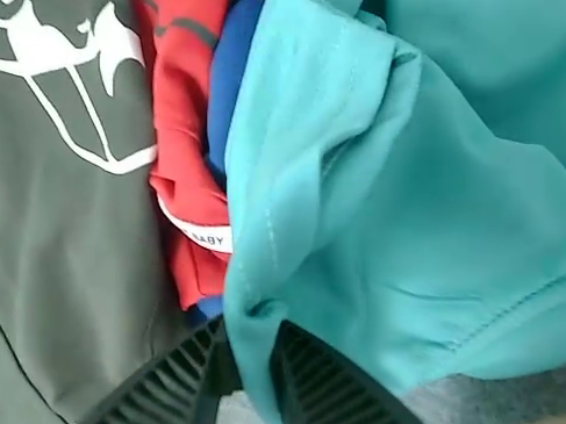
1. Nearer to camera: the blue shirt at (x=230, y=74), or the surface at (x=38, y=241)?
The blue shirt at (x=230, y=74).
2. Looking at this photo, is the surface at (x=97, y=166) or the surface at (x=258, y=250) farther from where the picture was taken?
The surface at (x=97, y=166).
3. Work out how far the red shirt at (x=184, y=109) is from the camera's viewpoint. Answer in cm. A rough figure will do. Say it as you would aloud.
Seventeen centimetres.
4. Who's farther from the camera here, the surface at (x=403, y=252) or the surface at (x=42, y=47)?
The surface at (x=42, y=47).
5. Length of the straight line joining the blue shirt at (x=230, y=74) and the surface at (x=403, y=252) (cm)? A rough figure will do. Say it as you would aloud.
Eight centimetres.
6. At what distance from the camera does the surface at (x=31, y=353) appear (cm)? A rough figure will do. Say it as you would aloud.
Twenty-four centimetres.
